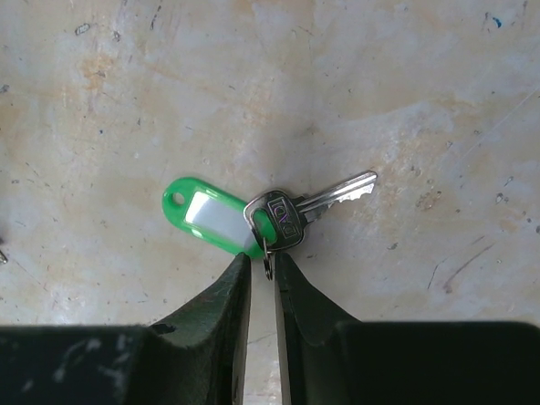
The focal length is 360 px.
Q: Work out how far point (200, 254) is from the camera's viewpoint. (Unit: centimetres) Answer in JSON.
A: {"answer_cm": 15.4}
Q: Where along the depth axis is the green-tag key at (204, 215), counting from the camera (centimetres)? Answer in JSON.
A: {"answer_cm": 14.8}
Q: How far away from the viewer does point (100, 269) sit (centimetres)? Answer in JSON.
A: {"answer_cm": 16.3}
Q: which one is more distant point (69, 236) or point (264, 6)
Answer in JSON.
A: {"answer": "point (69, 236)"}
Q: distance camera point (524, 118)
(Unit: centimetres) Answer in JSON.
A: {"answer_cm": 12.3}
